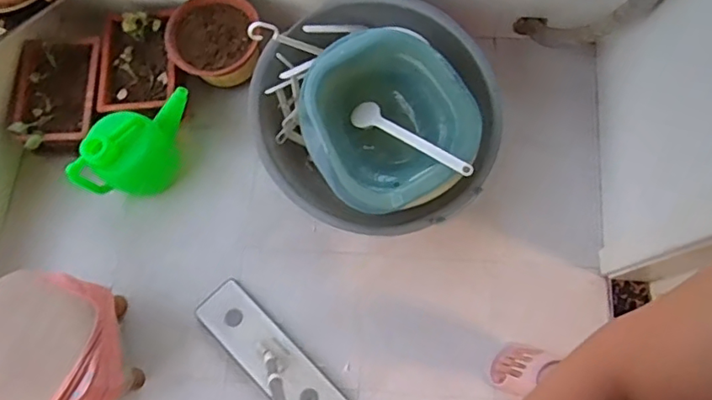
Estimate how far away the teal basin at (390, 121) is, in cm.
121.3
